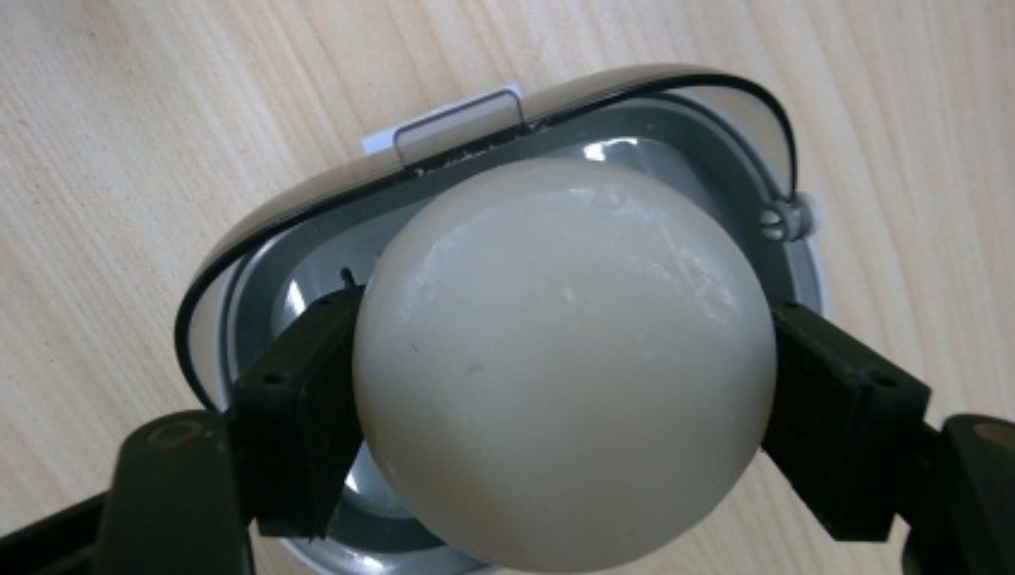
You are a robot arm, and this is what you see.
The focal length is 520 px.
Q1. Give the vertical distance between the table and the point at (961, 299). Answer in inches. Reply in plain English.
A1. Measured up from the table, the point at (961, 299) is at 0.0 in.

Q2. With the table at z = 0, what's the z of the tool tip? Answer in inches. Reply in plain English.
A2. The tool tip's height over the table is 1.6 in.

